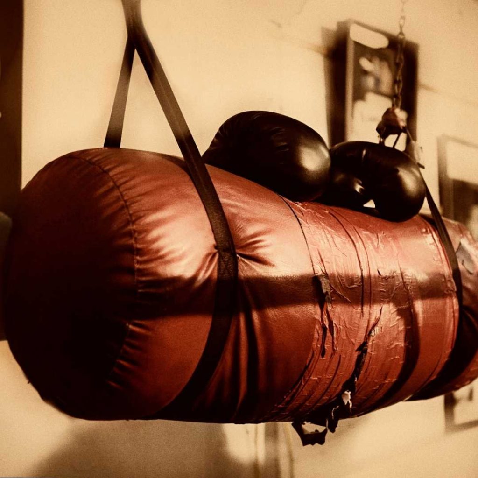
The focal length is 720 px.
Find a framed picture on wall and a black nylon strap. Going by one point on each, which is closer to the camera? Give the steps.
Framed picture on wall: at (371, 82), depth ≈ 212.3 cm
Black nylon strap: at (120, 99), depth ≈ 125.2 cm
Compare the depths: 125.2 < 212.3
Answer: black nylon strap
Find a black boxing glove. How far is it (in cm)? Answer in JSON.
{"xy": [272, 153], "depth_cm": 128.8}
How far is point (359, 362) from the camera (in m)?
1.318
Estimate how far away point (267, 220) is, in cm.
118.8
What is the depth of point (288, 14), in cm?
191.0
